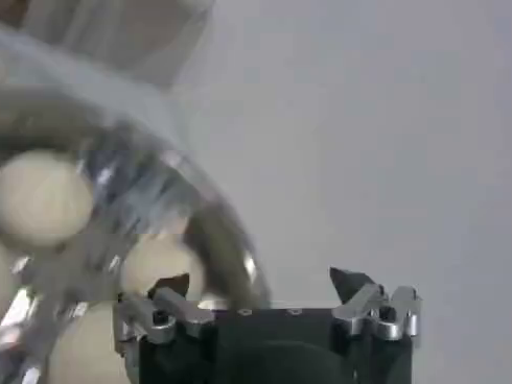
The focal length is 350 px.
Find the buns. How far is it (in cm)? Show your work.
Pixel: (41, 196)
Edges: (11, 158), (68, 237)
Size in the image = sqrt((68 - 11)^2 + (237 - 158)^2) = 97 px
Real size: about 7.5 cm
Distance from the camera = focal length * real size / size in the image = 350 * 7.5 / 97 = 27.1 cm
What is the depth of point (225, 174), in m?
0.63
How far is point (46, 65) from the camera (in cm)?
60.3
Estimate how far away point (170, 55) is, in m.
0.82
